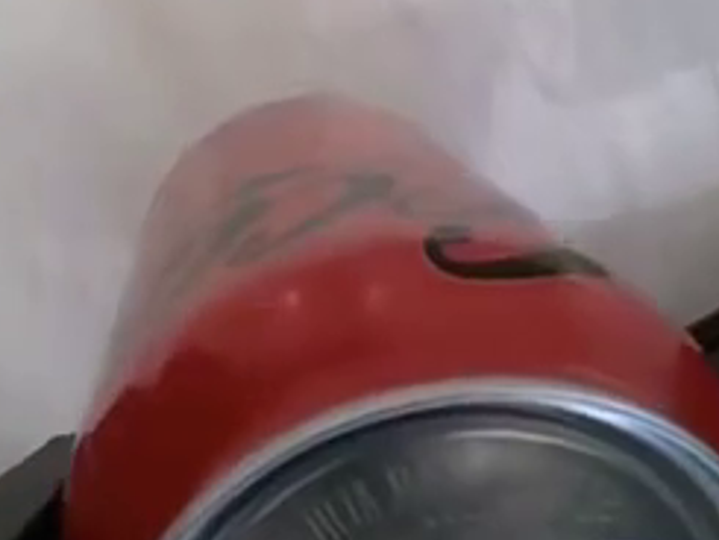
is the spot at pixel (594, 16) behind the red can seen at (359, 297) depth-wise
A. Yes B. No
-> A
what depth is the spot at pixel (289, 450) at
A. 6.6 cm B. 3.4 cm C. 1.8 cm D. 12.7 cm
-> A
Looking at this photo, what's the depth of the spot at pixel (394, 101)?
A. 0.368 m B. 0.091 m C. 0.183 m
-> C
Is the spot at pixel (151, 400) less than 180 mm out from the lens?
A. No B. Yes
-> B
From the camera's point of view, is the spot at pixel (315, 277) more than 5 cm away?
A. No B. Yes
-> B
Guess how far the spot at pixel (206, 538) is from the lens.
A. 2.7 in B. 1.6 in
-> A
